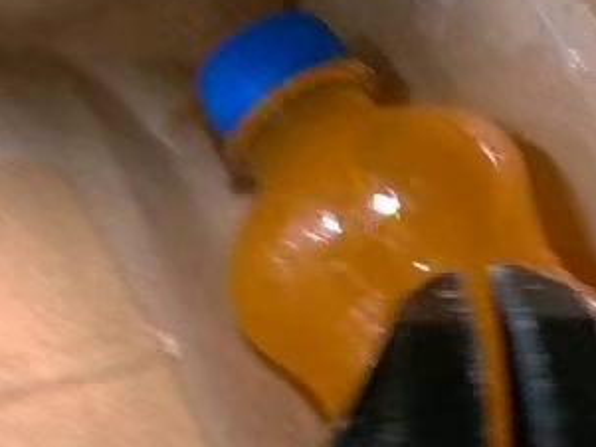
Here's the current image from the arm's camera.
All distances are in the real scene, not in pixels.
1. What's the straight distance from pixel (365, 305) over to pixel (474, 123)?
about 3.3 centimeters
2. In this image, which is closer: pixel (351, 422) or pixel (379, 182)?
pixel (351, 422)
3. Straight-line distance, pixel (379, 182) to pixel (351, 422)?
about 5.2 centimeters
4. What distance separates pixel (492, 129) from pixel (591, 317)?
about 4.5 centimeters
5. Check if pixel (430, 230) is closer to camera than pixel (591, 317).
no
6. What distance is pixel (474, 123) from the camera at?
about 11.7 centimeters
7. So how far away from us is pixel (365, 305) in this picture?
about 11.9 centimeters
8. How far does the camera sit from pixel (492, 129)?
about 11.6 centimeters
